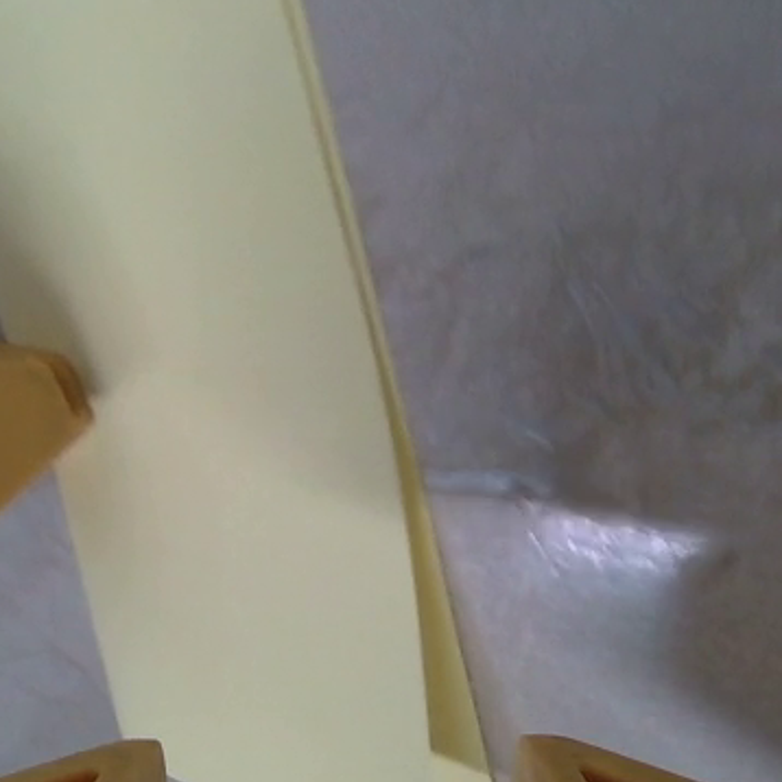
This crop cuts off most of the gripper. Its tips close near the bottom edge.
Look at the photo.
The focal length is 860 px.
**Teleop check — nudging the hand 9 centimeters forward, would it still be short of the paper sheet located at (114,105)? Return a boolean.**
False

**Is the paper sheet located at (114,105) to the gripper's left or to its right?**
left

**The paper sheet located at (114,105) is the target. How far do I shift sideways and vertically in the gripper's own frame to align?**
3.5 centimeters left, 6.3 centimeters up

